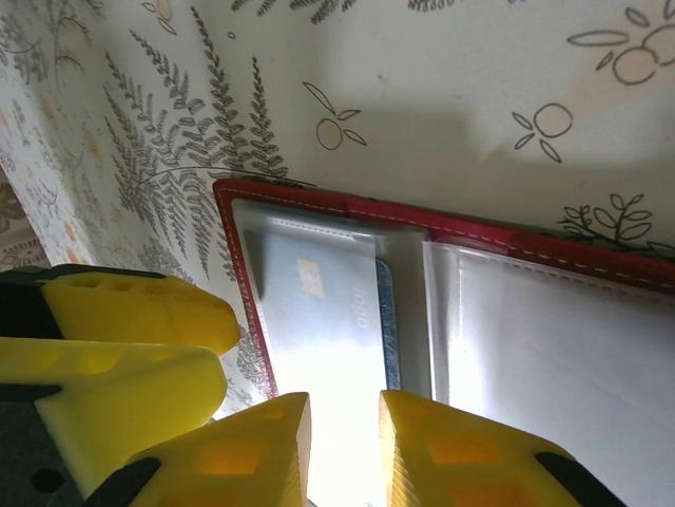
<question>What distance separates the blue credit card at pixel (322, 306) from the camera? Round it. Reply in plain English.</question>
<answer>Depth: 0.12 metres.</answer>
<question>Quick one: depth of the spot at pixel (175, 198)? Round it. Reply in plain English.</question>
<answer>Roughly 0.18 metres.</answer>
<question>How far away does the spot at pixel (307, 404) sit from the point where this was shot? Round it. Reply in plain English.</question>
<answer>The spot at pixel (307, 404) sits about 0.08 metres away.</answer>
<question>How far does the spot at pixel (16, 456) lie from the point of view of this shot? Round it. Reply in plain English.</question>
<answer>0.08 metres, roughly.</answer>
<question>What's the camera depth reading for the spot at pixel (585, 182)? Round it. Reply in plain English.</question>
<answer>0.07 metres.</answer>
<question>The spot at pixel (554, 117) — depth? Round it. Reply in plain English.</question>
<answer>Its depth is about 0.07 metres.</answer>
